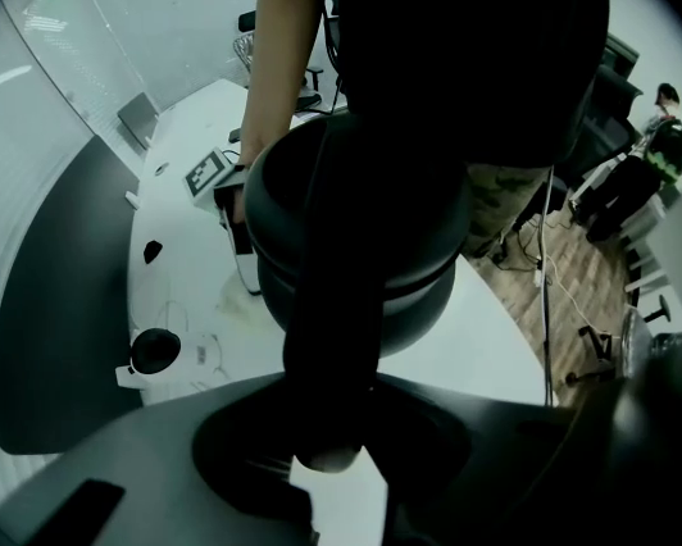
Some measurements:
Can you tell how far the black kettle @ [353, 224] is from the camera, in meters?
0.055 m
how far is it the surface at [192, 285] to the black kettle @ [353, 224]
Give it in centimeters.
35.0 cm
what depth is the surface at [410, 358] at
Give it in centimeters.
23.0 cm
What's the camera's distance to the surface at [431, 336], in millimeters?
240 mm
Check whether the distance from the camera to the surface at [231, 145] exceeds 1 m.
no
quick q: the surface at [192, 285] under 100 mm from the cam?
no
